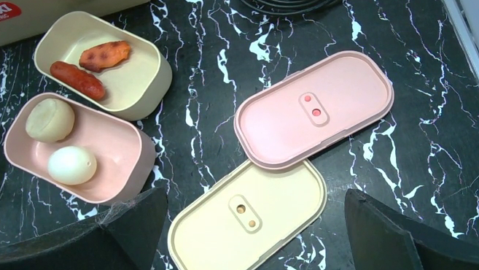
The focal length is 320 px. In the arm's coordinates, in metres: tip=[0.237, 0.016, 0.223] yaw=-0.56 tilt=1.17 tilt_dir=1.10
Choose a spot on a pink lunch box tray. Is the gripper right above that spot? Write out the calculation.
Pink lunch box tray: pixel (332, 98)
Spot straight below the gripper: (296, 227)
Error right in the picture ≈ 0.047 m
Error up in the picture ≈ 0.149 m
Picture right, in the arm's axes = (cos(yaw), sin(yaw)) = (cos(-0.56), sin(-0.56)) = (0.847, -0.531)
Picture up, in the arm's axes = (-sin(yaw), cos(yaw)) = (0.531, 0.847)
Move = error right × picture right + error up × picture up = 0.047 × (0.847, -0.531) + 0.149 × (0.531, 0.847) = (0.119, 0.101) m
Target = tip + move = (0.237, 0.016) + (0.119, 0.101) = (0.356, 0.117) m
Distance to move = √(0.119² + 0.101²) = 0.156 m
Lined up (within 0.02 m)? 0.156 ≥ 0.02, so no
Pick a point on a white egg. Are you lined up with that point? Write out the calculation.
White egg: pixel (72, 162)
Spot straight below the gripper: (296, 227)
Error right in the picture ≈ -0.254 m
Error up in the picture ≈ 0.076 m
Picture right, in the arm's axes = (cos(yaw), sin(yaw)) = (cos(-0.56), sin(-0.56)) = (0.847, -0.531)
Picture up, in the arm's axes = (-sin(yaw), cos(yaw)) = (0.531, 0.847)
Move = error right × picture right + error up × picture up = -0.254 × (0.847, -0.531) + 0.076 × (0.531, 0.847) = (-0.175, 0.199) m
Target = tip + move = (0.237, 0.016) + (-0.175, 0.199) = (0.062, 0.215) m
Distance to move = √((-0.175)² + 0.199²) = 0.265 m
Lined up (within 0.02 m)? 0.265 ≥ 0.02, so no
